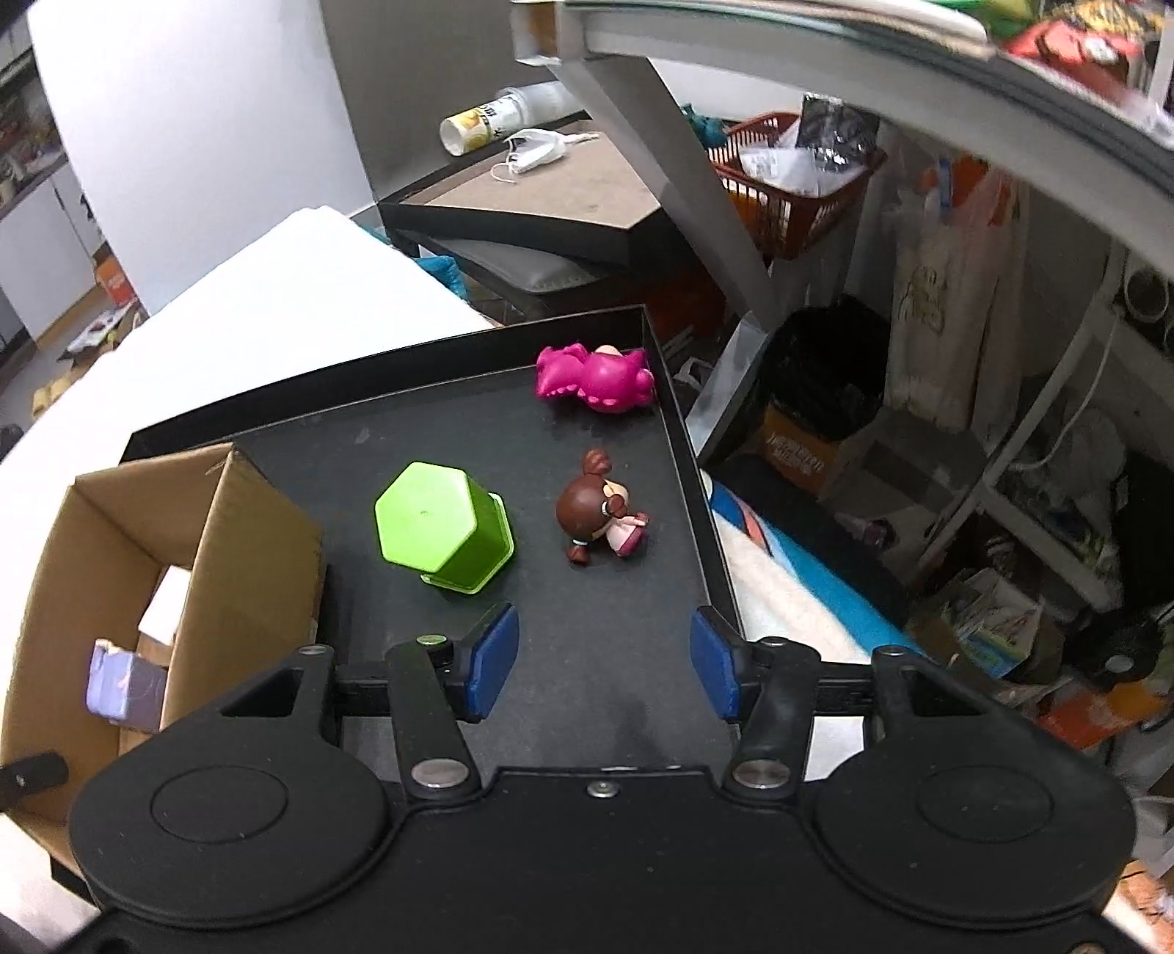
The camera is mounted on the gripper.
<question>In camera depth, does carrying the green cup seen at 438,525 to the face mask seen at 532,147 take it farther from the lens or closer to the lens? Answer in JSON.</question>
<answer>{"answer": "farther"}</answer>
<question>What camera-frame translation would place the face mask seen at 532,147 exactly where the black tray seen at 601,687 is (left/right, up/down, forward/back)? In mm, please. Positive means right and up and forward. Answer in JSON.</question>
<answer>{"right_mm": 95, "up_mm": -542, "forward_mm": -399}</answer>
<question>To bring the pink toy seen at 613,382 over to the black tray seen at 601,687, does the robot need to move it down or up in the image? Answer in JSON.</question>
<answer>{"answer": "down"}</answer>
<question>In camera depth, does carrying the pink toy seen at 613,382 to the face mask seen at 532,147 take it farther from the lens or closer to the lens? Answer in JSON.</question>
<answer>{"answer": "farther"}</answer>
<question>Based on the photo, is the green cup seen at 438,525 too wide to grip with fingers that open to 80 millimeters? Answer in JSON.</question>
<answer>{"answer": false}</answer>
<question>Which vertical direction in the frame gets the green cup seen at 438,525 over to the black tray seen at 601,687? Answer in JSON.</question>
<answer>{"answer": "down"}</answer>
